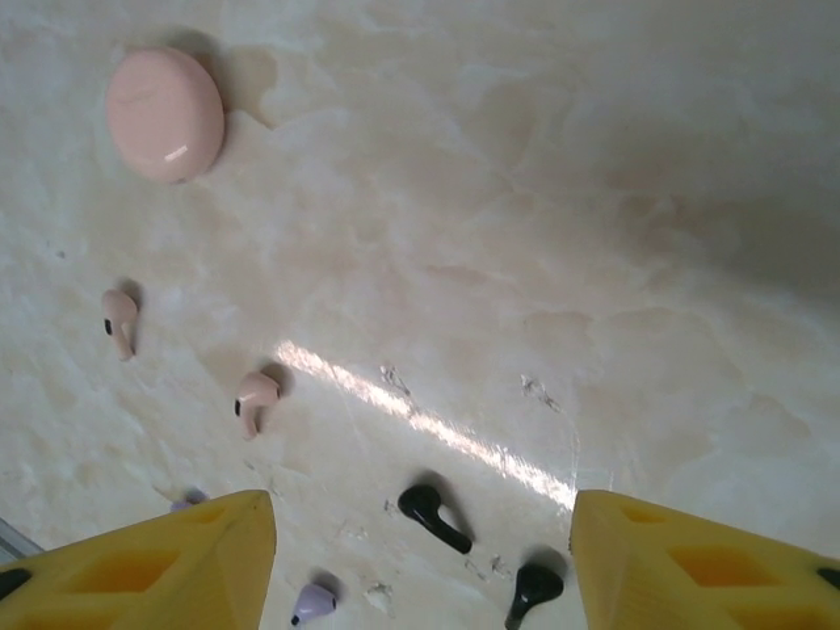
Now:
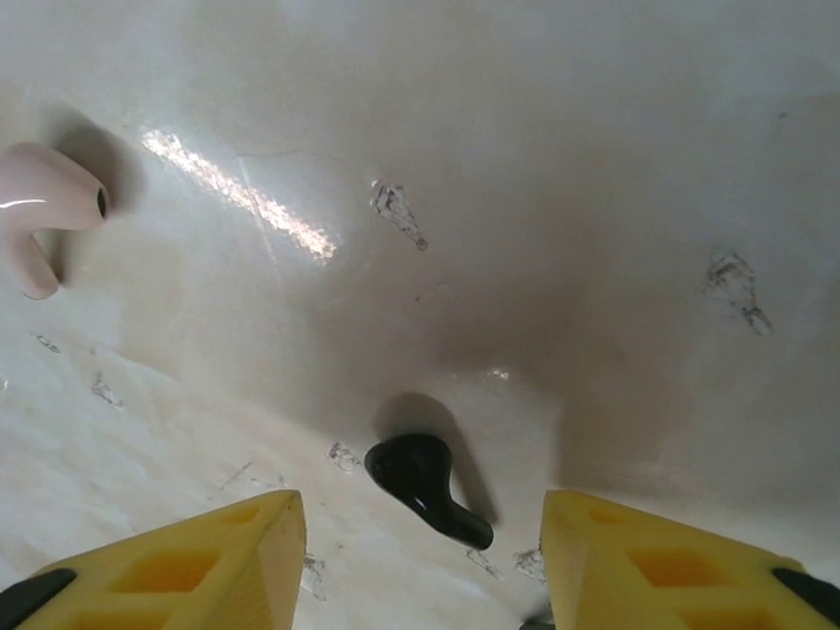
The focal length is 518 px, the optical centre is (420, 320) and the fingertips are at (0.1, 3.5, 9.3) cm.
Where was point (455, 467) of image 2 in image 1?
[446, 506]
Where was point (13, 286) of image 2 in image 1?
[239, 434]
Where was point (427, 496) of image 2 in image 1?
[426, 517]
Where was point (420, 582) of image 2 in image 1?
[446, 593]
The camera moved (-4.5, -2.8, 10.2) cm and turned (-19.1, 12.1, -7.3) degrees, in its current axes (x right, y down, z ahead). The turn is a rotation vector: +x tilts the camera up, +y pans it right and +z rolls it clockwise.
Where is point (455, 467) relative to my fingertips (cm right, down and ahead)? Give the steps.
Match in image 1: (446, 506)
Lens distortion: small
With the camera's turn undone = (446, 506) rotated by (19.1, -12.1, 7.3) degrees = (325, 322)
Shift in y = 322 - 467 = -145 px
Pixels from centre = 322 - 320 = 2 px
Depth = (focal length * move down - pixels from centre * move ahead) / shift = (518 * (-2.8) - 2 * 10.2) / (-145) = (-1450.4 - 20.4) / (-145) = -1470.8 / (-145) = 10.1 cm
Right of the camera = (x - centre x) * depth / focal length = (455 - 420) * 10.1 / 518 = 0.7 cm
Down from the camera = (y - centre y) * depth / focal length = (467 - 320) * 10.1 / 518 = 2.9 cm
Offset = (right, down, depth) - fingertips = (0.7, 2.9, 10.1) - (0.1, 3.5, 9.3) = (0.6, -0.6, 0.8) cm
Would closing now pinch that exact spot? maybe
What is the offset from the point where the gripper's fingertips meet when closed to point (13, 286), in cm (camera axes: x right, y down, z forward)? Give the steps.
Match in image 1: (239, 434)
Lens distortion: small
With the camera's turn undone = (239, 434) rotated by (19.1, -12.1, 7.3) degrees = (103, 228)
Shift in x = 103 - 13 = 90 px
Pixels from centre = 103 - 420 = -317 px
Depth = (focal length * move right - pixels from centre * move ahead) / shift = (518 * (-4.5) - (-317) * 10.2) / 90 = (-2331 - (-3233.4)) / 90 = 902.4 / 90 = 10.0 cm
Right of the camera = (x - centre x) * depth / focal length = (13 - 420) * 10.0 / 518 = -7.9 cm
Down from the camera = (y - centre y) * depth / focal length = (286 - 320) * 10.0 / 518 = -0.7 cm
Offset = (right, down, depth) - fingertips = (-7.9, -0.7, 10.0) - (0.1, 3.5, 9.3) = (-8.0, -4.2, 0.7) cm
Would closing now pinch that exact spot? no
